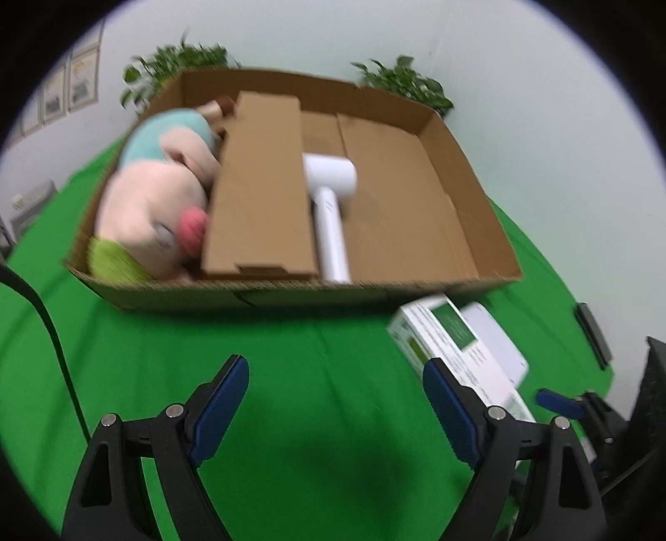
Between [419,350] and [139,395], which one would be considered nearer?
[139,395]

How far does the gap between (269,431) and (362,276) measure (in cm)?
16.5

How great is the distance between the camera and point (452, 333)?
0.653ft

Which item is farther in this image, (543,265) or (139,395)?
(543,265)

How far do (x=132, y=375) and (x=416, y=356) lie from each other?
0.23 meters

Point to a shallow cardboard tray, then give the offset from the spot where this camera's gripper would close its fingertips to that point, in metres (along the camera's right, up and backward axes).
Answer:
(465, 224), offset (0.192, 0.121, -0.196)

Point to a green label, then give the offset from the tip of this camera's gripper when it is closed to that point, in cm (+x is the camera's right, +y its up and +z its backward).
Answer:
(454, 326), offset (10.7, -0.2, -7.4)

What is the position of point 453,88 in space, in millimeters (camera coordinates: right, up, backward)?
(497, 814, -730)

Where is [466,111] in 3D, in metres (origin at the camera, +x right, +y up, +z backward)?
(0.505, 0.657, -0.704)

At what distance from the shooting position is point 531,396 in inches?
8.32

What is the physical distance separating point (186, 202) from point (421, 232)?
26.3cm

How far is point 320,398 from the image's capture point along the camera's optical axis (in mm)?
178

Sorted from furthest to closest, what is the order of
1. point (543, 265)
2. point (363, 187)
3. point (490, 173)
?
point (490, 173), point (543, 265), point (363, 187)

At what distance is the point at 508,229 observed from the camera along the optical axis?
1.706 ft

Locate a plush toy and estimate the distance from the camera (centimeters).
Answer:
[153,204], 12.8 centimeters

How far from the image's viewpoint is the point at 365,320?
234 mm

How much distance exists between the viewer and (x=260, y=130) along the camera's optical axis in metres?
0.21

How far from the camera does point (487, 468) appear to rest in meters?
0.04

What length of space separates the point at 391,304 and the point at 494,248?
16.8 cm

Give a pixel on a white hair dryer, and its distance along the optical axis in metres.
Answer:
[328,199], 0.232 metres

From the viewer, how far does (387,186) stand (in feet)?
1.05

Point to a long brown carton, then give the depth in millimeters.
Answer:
[262,187], 185 millimeters
